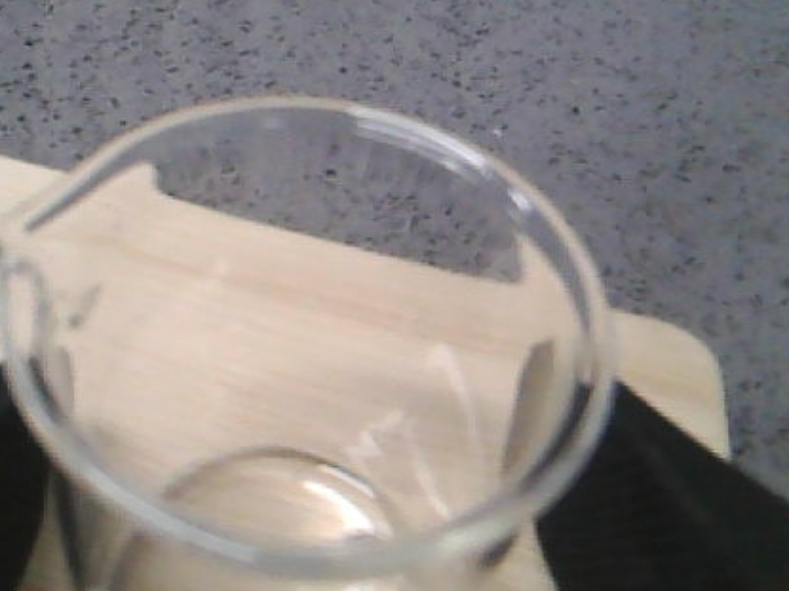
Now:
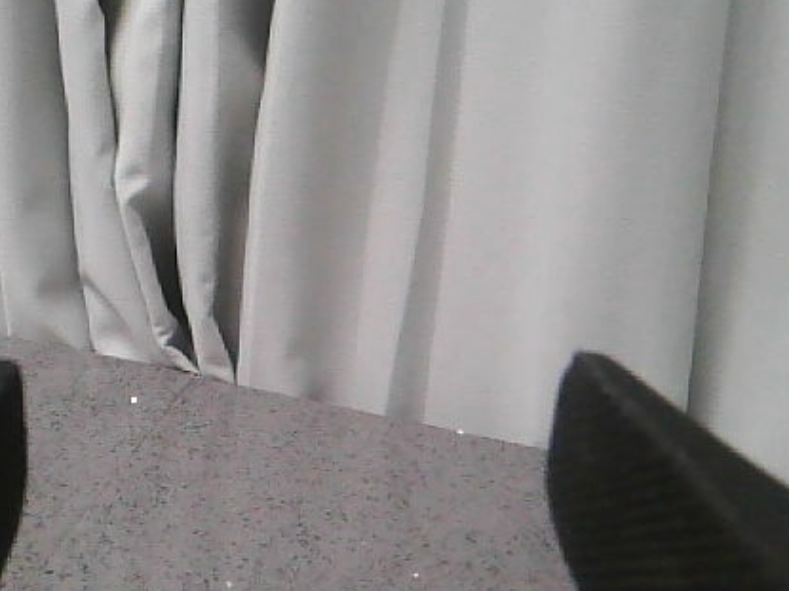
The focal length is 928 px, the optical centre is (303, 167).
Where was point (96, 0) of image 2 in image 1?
out of view
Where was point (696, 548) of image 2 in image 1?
on the gripper
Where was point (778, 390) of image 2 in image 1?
out of view
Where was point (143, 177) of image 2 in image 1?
out of view
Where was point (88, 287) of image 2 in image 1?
out of view
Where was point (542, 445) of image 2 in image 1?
out of view
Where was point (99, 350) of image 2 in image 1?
out of view
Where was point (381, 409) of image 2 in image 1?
out of view
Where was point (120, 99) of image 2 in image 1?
out of view
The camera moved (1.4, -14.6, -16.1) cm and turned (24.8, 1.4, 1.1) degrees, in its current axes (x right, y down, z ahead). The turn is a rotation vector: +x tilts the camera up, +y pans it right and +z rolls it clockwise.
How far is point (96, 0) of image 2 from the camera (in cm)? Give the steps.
Match in image 1: out of view, so can't triangulate
Estimated depth ≈ 59.1 cm
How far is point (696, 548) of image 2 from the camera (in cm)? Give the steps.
Match in image 1: it moves with the camera, so can't triangulate
Estimated depth ≈ 8.1 cm
